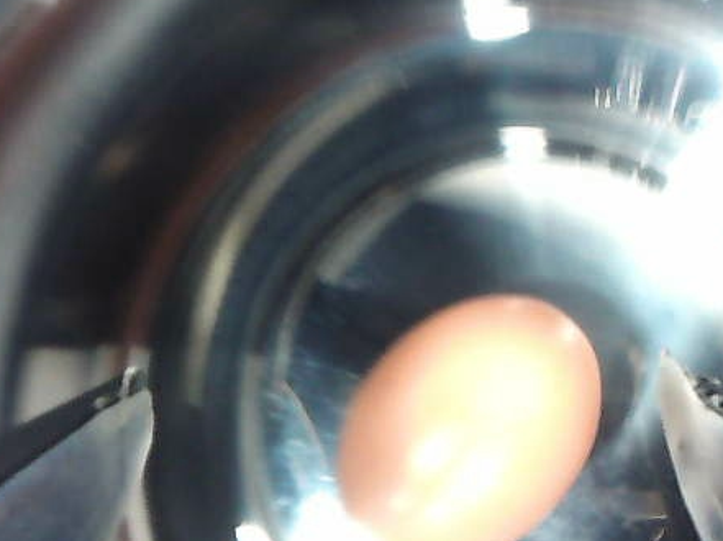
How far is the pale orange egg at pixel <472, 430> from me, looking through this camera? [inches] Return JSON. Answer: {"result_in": 5.1}
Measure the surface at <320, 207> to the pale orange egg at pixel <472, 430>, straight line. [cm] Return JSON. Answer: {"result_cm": 8.5}
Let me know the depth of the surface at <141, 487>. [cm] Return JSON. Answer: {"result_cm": 17.1}
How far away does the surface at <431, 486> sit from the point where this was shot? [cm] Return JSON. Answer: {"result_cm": 13.1}
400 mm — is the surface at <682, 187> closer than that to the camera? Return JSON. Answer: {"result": true}
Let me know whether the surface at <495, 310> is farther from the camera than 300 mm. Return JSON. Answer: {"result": false}
